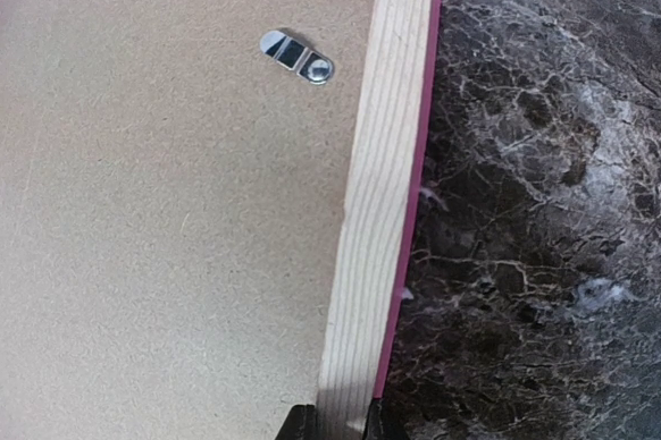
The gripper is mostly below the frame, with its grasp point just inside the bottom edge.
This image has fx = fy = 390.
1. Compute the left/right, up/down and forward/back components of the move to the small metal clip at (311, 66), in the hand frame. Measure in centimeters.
Should be 1.0 centimeters to the left, 8.2 centimeters up and 6.3 centimeters forward.
